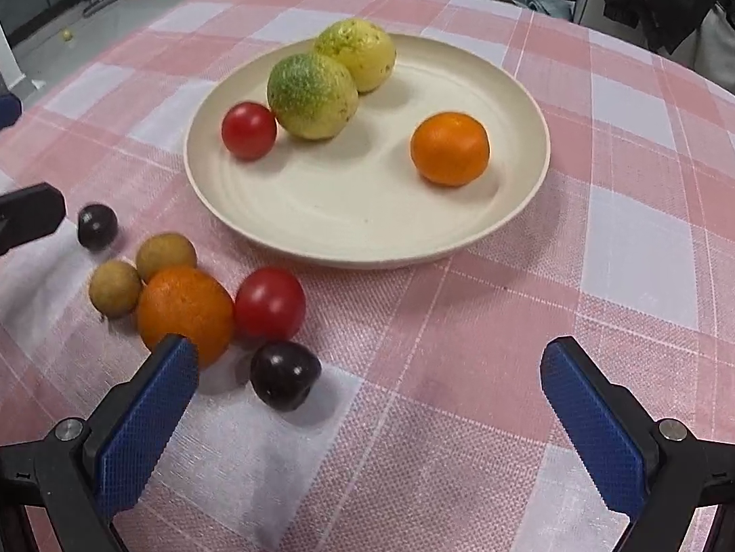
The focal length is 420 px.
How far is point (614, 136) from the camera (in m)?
0.25
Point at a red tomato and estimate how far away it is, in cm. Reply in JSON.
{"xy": [247, 125], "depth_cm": 21.4}
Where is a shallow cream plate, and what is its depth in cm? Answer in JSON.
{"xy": [349, 202], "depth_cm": 21.3}
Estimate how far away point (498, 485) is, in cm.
12.7
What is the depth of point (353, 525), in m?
0.12
